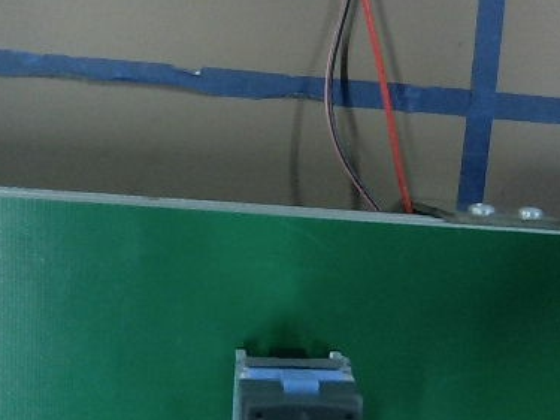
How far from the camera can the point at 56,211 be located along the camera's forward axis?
0.620ft

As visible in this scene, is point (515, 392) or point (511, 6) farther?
point (511, 6)

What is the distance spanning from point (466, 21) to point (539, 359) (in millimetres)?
128

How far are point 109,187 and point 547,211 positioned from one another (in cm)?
16.8

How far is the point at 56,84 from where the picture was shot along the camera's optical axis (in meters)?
0.254

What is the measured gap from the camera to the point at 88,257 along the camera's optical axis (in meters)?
0.191

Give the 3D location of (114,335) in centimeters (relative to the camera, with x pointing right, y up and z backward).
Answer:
(-4.7, -3.5, -19.4)

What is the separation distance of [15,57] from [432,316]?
17.2 cm

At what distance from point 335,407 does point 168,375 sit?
0.191 ft

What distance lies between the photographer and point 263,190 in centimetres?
26.4

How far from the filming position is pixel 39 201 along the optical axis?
0.617 ft

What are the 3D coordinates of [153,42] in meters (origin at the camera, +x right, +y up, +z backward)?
(-0.047, 0.061, -0.256)

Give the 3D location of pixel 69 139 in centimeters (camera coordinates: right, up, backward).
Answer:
(-7.8, 2.6, -25.6)

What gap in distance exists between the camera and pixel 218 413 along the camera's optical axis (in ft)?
0.649

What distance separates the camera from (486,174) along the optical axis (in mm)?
270

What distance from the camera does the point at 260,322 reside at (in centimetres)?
19.7

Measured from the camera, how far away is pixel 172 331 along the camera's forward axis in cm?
19.5

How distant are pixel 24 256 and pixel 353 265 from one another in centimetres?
9.2

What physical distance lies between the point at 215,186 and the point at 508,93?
116mm

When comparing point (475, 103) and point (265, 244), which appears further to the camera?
point (475, 103)

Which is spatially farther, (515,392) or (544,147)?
(544,147)
